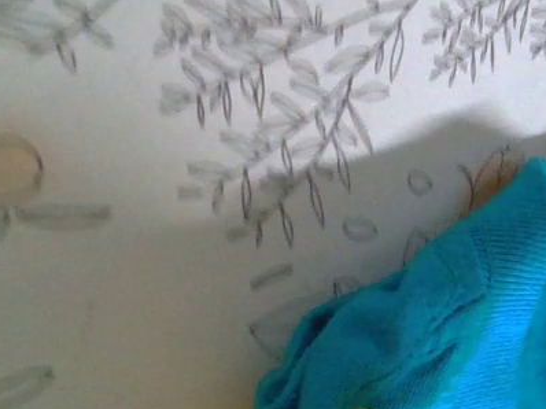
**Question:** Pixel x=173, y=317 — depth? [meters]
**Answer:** around 0.08 m

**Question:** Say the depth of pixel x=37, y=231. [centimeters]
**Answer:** around 7 cm

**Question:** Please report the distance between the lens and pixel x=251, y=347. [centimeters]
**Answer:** around 9 cm

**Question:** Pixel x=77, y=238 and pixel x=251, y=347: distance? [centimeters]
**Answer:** around 3 cm

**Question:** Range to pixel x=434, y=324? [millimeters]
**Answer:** around 84 mm

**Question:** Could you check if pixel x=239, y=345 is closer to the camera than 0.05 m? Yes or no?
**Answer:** no

